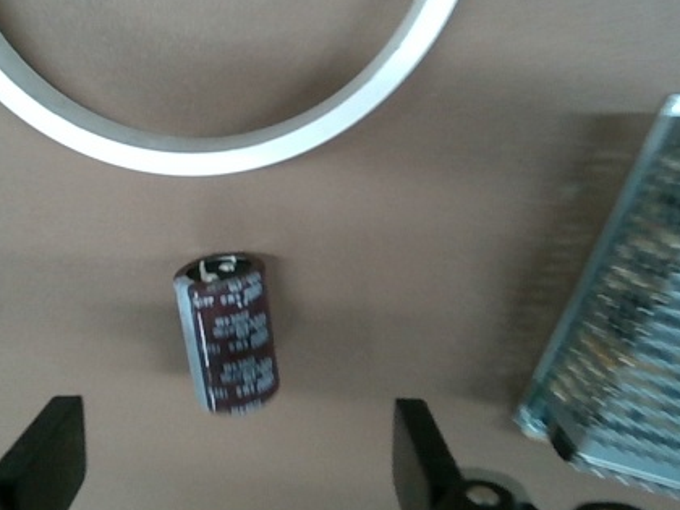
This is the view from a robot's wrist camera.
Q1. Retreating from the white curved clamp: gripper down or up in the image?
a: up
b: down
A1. b

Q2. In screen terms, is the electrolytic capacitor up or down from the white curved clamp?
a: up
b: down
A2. b

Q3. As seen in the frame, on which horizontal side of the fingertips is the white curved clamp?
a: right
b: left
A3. b

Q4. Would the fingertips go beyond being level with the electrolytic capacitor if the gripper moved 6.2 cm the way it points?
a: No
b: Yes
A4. b

